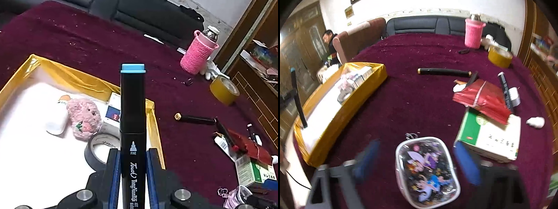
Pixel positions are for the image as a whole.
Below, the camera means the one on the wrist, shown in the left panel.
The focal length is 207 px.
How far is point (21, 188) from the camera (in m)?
0.182
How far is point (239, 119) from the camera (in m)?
0.630
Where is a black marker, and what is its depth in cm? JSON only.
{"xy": [133, 103], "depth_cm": 10.5}
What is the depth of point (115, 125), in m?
0.282
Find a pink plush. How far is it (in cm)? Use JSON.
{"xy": [86, 118], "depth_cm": 27.4}
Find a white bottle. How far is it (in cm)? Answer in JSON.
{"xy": [57, 125], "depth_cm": 25.4}
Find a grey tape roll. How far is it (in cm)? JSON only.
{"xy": [101, 147], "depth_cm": 28.4}
